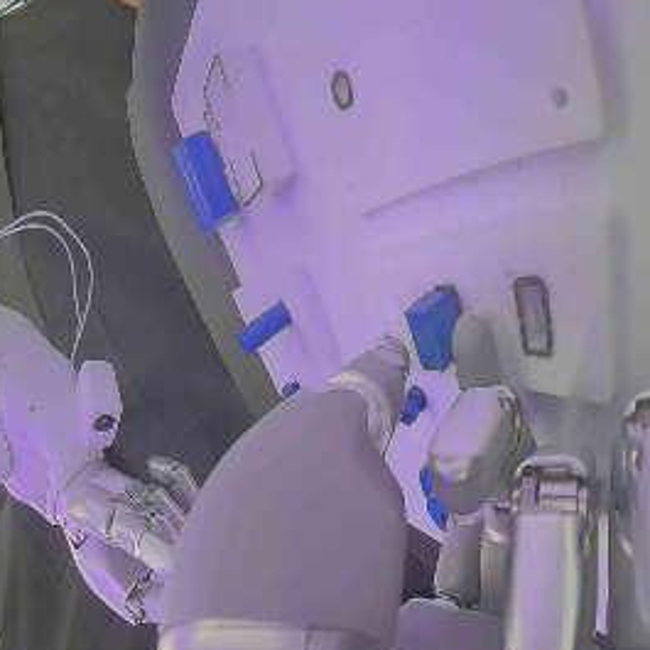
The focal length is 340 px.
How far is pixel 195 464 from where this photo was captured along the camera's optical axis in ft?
3.889

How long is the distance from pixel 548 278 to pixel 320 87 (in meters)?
0.113

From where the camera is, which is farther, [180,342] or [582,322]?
[180,342]

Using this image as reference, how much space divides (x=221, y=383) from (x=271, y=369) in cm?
92.8

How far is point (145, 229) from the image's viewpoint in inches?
39.13

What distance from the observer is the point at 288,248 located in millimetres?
233

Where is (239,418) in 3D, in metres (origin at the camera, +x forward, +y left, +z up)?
(1.266, 0.339, -0.273)

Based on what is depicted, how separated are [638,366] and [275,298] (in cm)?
23.7

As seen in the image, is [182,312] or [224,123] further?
[182,312]

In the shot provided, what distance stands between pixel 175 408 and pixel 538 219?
1235mm

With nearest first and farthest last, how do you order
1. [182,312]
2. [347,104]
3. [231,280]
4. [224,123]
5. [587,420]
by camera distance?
[587,420] → [347,104] → [224,123] → [231,280] → [182,312]

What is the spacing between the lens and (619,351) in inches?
2.92

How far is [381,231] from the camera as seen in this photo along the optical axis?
0.149 meters

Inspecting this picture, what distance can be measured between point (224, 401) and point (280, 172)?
1.136m

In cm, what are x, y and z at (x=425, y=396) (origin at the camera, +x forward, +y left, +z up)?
(17.6, -5.5, -3.1)

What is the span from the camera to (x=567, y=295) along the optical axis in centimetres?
8.0

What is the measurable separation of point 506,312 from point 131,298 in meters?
1.139

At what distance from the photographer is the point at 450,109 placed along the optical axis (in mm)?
91

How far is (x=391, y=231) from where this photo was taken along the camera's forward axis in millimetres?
143

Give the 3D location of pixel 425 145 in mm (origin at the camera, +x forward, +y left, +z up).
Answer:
(104, -31, 49)

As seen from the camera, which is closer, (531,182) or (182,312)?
(531,182)

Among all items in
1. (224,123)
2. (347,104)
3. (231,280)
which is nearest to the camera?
(347,104)

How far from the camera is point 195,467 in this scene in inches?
46.70
